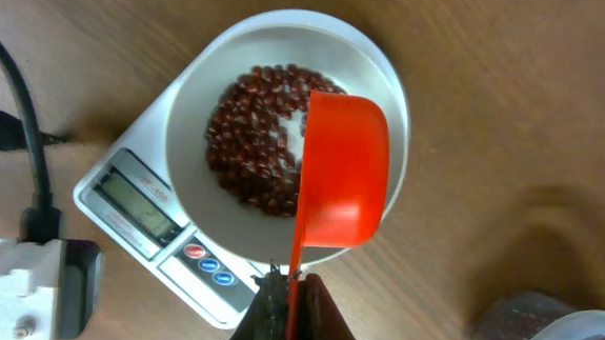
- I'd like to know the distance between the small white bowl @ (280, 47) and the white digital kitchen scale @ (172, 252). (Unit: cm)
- 16.2 cm.
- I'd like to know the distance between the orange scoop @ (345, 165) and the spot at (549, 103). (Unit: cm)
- 23.5 cm.
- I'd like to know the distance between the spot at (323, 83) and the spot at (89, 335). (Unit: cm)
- 27.0 cm.
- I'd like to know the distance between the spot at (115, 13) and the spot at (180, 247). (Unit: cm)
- 17.0 cm.
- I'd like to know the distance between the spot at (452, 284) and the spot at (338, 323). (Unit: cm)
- 25.4 cm.
